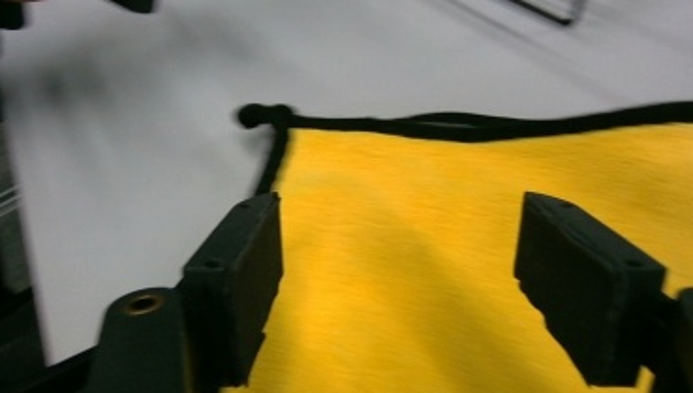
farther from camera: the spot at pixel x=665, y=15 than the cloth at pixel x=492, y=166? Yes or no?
yes
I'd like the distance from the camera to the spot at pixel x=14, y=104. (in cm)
about 28.8 cm
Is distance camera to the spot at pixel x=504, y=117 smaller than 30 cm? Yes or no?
yes
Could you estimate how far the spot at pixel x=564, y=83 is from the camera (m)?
about 0.223 m
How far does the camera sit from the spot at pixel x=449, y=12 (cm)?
about 27.9 cm
